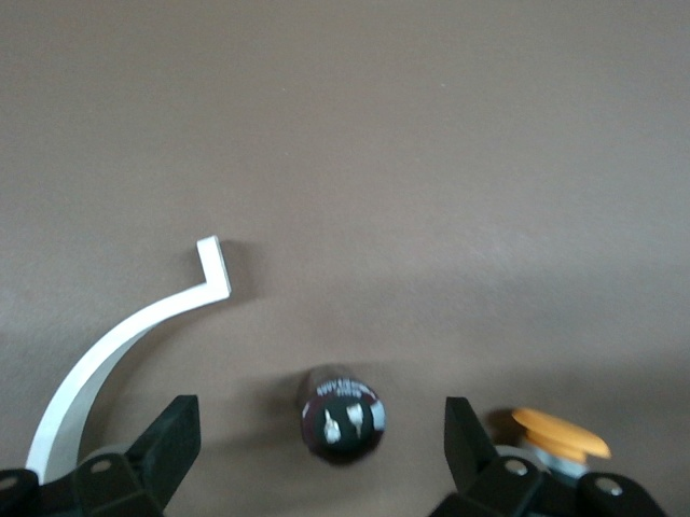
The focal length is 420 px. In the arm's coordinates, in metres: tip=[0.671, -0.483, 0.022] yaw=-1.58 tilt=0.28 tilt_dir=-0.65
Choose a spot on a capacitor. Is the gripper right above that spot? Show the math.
Capacitor: pixel (343, 411)
Spot straight below the gripper: (322, 420)
Offset right in the image ≈ 0.004 m
Offset up in the image ≈ 0.009 m
Image right, in the arm's axes = (cos(yaw), sin(yaw)) = (cos(-1.58), sin(-1.58)) = (-0.009, -1.000)
Image up, in the arm's axes = (-sin(yaw), cos(yaw)) = (1.000, -0.009)
Move = offset right × image right + offset up × image up = 0.004 × (-0.009, -1.000) + 0.009 × (1.000, -0.009) = (0.009, -0.004) m
Target = tip + move = (0.671, -0.483) + (0.009, -0.004) = (0.680, -0.487) m
Length of the move = √(0.009² + (-0.004)²) = 0.010 m
Lined up (within 0.02 m)? 0.010 < 0.02, so yes
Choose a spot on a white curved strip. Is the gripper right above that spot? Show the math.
White curved strip: pixel (120, 345)
Spot straight below the gripper: (322, 420)
Offset right in the image ≈ -0.076 m
Offset up in the image ≈ 0.031 m
Image right, in the arm's axes = (cos(yaw), sin(yaw)) = (cos(-1.58), sin(-1.58)) = (-0.009, -1.000)
Image up, in the arm's axes = (-sin(yaw), cos(yaw)) = (1.000, -0.009)
Move = offset right × image right + offset up × image up = -0.076 × (-0.009, -1.000) + 0.031 × (1.000, -0.009) = (0.032, 0.076) m
Target = tip + move = (0.671, -0.483) + (0.032, 0.076) = (0.703, -0.407) m
Length of the move = √(0.032² + 0.076²) = 0.082 m
Lined up (within 0.02 m)? 0.082 ≥ 0.02, so no
